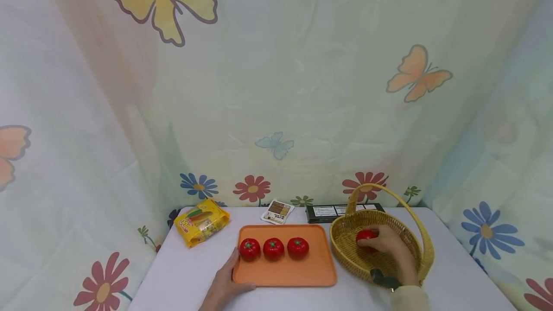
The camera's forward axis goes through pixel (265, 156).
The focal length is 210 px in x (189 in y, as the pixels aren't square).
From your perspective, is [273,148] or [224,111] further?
[273,148]

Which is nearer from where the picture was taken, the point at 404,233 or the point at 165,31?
the point at 165,31

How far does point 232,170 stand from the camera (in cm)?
74.8

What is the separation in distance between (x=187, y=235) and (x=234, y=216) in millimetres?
187

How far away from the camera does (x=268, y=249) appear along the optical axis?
64.0cm

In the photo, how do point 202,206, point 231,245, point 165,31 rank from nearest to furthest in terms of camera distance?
point 165,31, point 231,245, point 202,206

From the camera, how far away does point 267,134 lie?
646 mm

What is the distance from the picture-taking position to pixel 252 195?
2.761ft

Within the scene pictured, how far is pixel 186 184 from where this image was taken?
2.665 ft

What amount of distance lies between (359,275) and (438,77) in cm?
63.1

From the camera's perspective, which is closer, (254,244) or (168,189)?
(254,244)

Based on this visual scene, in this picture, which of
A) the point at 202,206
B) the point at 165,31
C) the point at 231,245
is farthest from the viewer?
the point at 202,206

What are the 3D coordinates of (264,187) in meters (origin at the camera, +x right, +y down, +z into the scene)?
(-0.006, 0.139, 0.825)

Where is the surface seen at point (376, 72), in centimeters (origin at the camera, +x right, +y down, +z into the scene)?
(28.6, -24.2, 53.1)

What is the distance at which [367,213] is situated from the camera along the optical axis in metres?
0.718

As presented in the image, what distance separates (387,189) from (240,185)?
49.1cm

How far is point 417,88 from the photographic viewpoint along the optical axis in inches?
21.43

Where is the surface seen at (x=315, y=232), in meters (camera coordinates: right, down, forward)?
(0.178, 0.299, 0.727)

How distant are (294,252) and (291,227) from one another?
134 mm

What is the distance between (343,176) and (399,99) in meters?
0.322

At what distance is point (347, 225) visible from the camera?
71.1cm

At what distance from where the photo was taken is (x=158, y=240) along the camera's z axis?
767 mm

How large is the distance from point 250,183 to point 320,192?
0.276 meters
